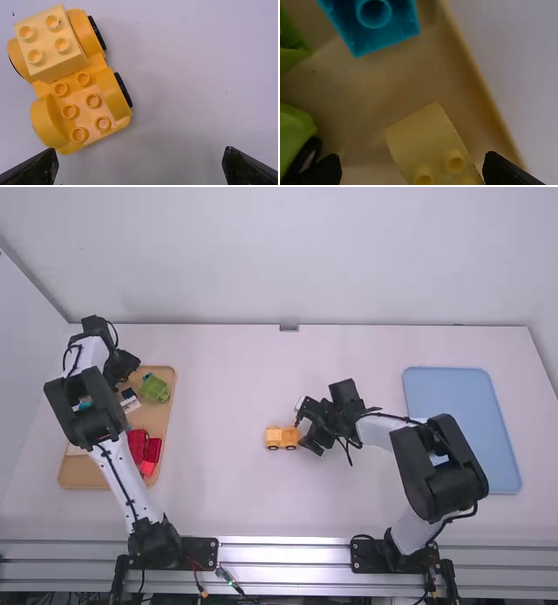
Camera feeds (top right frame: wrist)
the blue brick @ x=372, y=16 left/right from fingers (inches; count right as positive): -0.7
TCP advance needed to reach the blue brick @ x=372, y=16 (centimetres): 1.5
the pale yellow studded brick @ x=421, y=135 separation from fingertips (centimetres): 1.6
